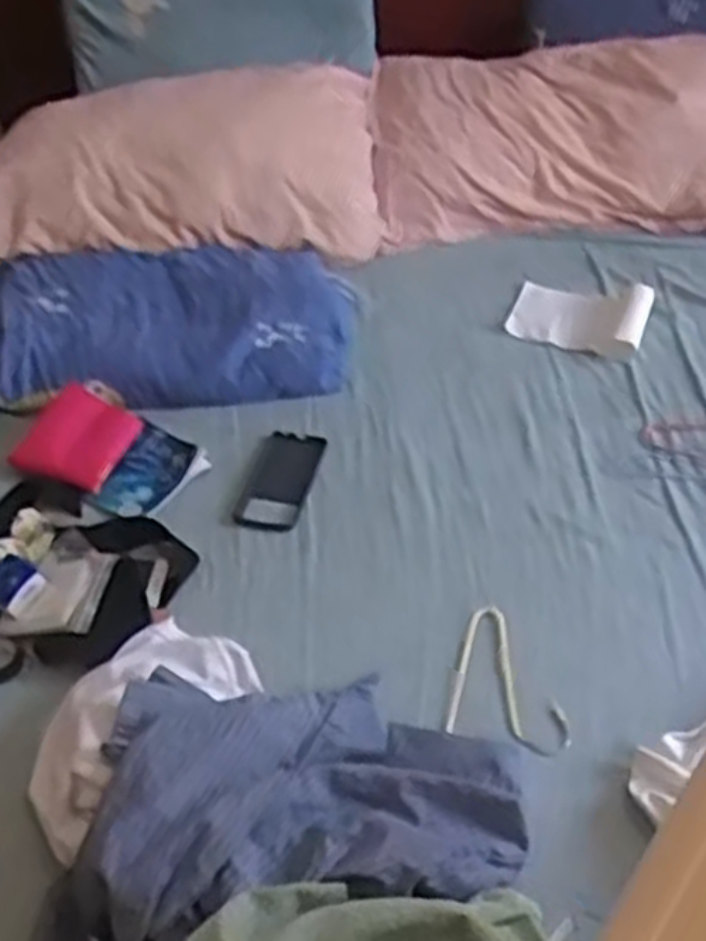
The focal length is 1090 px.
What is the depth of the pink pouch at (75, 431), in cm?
139.4
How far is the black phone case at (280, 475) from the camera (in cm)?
136.9
